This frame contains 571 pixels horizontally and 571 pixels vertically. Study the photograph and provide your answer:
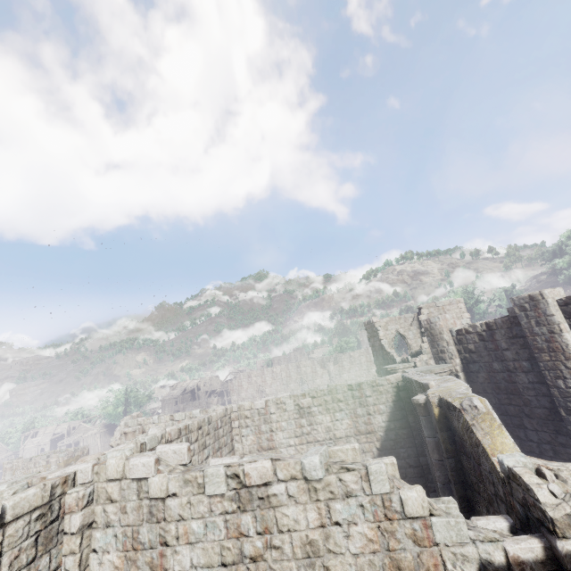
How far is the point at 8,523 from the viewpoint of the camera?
4.96 meters

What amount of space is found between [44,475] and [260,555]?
17.9 feet

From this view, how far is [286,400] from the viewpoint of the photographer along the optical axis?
49.2 feet

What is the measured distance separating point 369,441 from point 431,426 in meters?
5.41

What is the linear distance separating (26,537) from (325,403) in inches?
457

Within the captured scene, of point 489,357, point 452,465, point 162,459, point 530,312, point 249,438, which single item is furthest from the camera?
point 249,438

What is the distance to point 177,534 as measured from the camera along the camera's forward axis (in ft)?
18.4

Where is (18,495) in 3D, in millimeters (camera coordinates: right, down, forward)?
(-4855, 3818, 5188)

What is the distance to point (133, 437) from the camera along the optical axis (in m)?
15.6

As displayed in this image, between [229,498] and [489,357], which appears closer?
[229,498]

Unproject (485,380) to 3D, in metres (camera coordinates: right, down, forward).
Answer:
(9.62, 4.56, 13.71)

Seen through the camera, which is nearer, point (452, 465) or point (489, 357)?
point (452, 465)

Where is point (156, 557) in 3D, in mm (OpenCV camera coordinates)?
(-2522, 5315, 5586)

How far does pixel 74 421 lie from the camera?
74.2 meters

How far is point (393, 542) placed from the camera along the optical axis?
4.94 metres

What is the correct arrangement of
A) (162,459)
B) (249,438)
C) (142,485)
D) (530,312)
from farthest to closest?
(249,438), (530,312), (162,459), (142,485)

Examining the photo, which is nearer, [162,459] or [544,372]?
[162,459]

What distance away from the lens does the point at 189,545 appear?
5535mm

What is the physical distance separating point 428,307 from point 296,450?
49.3 ft

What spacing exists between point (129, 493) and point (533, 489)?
24.7 ft

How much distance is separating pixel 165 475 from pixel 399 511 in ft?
15.0

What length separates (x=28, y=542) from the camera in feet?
17.0

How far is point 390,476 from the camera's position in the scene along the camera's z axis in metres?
5.43
